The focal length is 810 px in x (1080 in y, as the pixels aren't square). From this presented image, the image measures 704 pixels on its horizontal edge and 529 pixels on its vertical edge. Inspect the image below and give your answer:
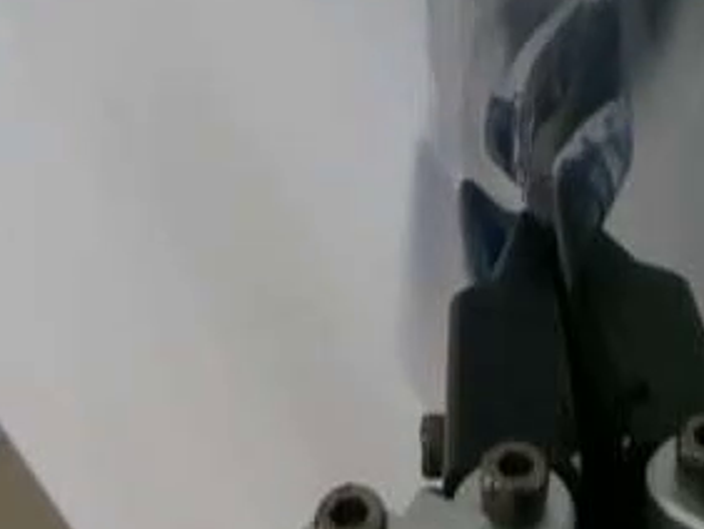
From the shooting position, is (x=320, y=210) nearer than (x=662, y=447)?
No

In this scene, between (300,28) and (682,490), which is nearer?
(682,490)

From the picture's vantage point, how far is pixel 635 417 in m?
0.098

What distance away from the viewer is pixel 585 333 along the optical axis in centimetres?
11.4

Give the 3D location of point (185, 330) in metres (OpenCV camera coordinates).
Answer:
(-0.093, 0.028, 0.478)

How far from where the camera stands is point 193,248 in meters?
0.432

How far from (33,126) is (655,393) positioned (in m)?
0.467

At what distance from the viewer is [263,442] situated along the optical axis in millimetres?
466

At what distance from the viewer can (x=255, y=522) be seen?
52.1 centimetres

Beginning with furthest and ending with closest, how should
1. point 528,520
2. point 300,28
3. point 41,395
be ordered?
1. point 41,395
2. point 300,28
3. point 528,520

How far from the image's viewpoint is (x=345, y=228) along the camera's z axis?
1.087ft

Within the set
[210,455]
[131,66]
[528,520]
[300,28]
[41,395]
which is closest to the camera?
[528,520]

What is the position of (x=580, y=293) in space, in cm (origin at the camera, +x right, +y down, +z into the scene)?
(3.5, 0.3, 12.1)

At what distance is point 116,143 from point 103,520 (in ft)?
1.297

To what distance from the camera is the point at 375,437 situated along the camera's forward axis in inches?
14.92

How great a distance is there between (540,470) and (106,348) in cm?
52.1

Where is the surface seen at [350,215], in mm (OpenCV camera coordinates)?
(0, -15, 325)

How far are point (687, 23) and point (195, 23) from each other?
0.782 feet

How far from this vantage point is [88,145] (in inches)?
18.38

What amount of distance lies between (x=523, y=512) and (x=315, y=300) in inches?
11.17

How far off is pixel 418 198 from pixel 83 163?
258 mm

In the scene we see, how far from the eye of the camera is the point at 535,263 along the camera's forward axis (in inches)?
4.99
